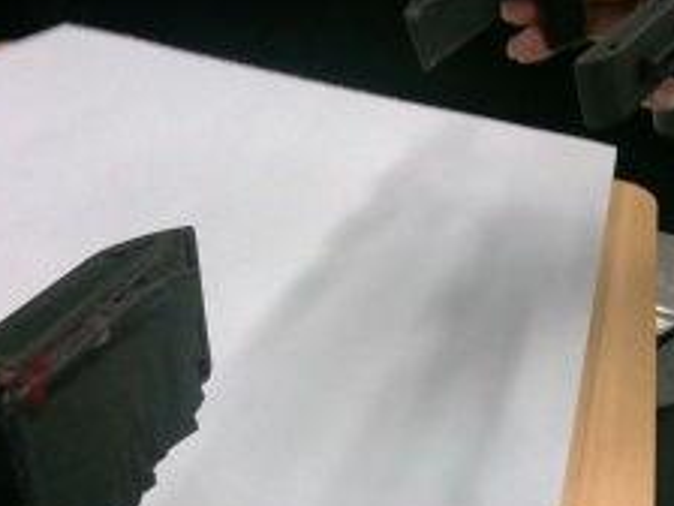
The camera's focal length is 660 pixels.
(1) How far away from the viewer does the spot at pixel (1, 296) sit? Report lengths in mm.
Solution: 336 mm
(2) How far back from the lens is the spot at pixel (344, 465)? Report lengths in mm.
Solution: 259 mm
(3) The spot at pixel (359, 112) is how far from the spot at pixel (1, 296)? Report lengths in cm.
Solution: 28.4 cm
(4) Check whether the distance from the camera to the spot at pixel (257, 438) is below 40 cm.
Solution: yes
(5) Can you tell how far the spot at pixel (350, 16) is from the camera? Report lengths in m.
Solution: 1.171 m
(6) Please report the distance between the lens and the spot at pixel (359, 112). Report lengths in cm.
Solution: 52.0 cm
